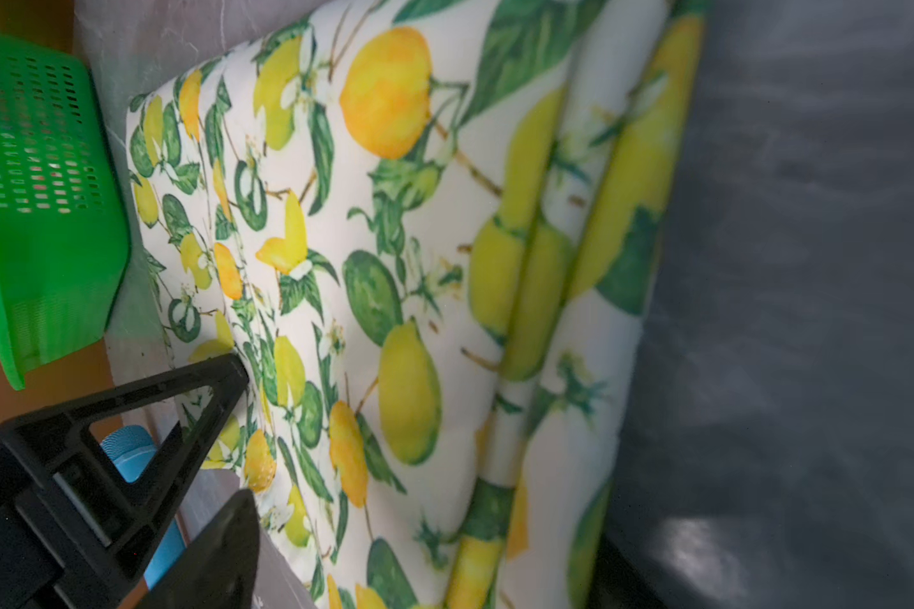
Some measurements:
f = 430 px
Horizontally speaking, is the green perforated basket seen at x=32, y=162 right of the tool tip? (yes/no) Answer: No.
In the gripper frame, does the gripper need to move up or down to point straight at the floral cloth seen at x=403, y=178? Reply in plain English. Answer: The gripper should go up.
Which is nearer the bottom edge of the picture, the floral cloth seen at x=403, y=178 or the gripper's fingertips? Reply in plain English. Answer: The gripper's fingertips are closer to the bottom edge than the floral cloth seen at x=403, y=178.
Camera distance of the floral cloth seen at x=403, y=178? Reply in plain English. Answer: It's roughly 2.8 in from the lens.
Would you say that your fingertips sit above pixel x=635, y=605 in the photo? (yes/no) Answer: Yes.
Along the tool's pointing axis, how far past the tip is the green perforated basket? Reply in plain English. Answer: Roughly 10.6 in.
